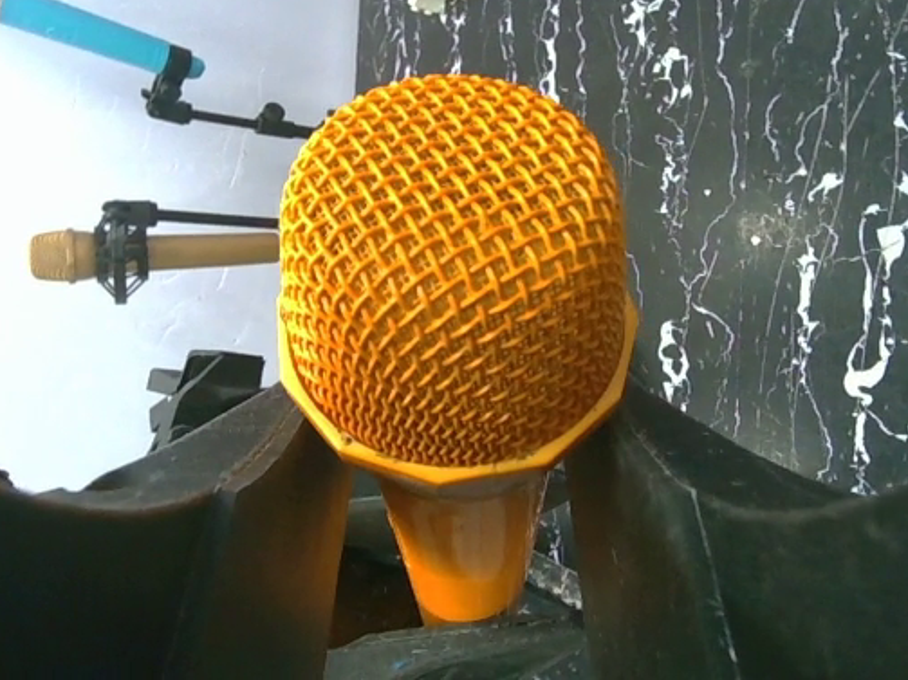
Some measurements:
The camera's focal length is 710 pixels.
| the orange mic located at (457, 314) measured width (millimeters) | 50 |
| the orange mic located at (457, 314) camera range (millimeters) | 84 |
